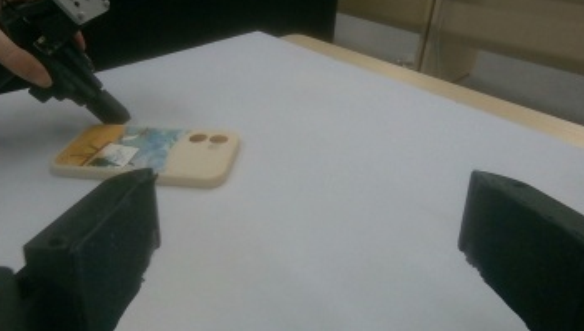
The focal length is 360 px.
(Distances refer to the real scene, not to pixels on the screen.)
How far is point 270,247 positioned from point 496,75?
2318 millimetres

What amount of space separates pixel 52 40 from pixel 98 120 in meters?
0.110

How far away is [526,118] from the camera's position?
0.456 m

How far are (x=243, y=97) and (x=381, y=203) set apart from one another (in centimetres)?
23.5

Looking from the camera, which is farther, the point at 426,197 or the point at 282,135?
the point at 282,135

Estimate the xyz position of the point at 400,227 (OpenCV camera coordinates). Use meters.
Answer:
(0.082, 0.047, 0.281)

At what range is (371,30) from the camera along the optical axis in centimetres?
252.1

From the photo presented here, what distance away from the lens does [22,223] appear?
27.3 cm

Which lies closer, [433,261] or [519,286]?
[519,286]

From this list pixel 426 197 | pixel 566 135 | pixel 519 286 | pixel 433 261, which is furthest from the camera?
pixel 566 135

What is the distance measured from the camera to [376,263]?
9.94 inches

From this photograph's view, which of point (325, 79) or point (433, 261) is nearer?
point (433, 261)

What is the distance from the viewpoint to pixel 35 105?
42.9 centimetres

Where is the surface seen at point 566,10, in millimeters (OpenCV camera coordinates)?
(987, -558, 1333)

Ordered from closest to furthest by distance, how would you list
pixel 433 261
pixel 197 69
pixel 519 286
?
pixel 519 286 → pixel 433 261 → pixel 197 69

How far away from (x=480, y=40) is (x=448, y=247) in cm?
160.5

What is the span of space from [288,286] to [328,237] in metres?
0.053

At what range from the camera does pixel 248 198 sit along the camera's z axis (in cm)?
30.3

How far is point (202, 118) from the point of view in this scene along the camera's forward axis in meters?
0.409

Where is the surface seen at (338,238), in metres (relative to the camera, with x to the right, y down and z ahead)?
(0.034, 0.054, 0.270)

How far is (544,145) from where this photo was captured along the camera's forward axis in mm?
376

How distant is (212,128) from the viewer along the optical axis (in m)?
0.391

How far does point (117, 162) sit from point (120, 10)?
2.349 feet
